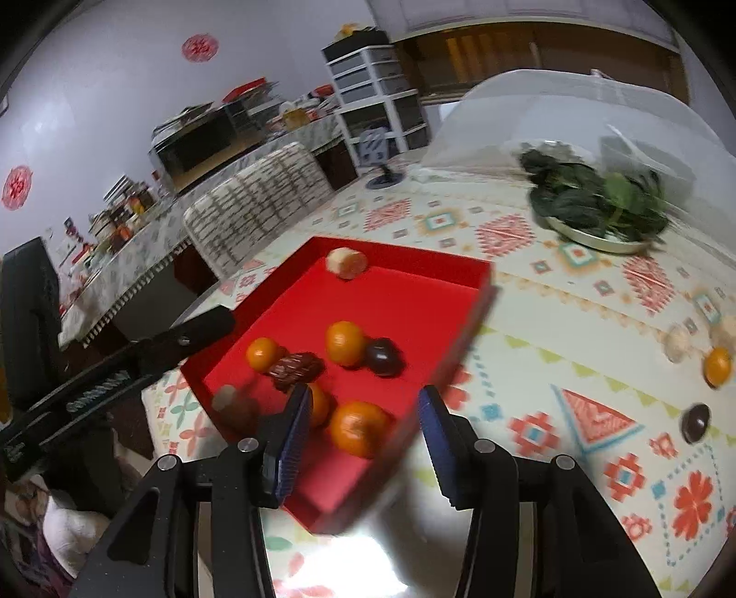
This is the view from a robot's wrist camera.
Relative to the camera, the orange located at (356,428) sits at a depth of 16.2 centimetres.
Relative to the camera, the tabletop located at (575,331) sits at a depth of 18.2 centimetres.
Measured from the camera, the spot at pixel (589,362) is 16.1 centimetres away.
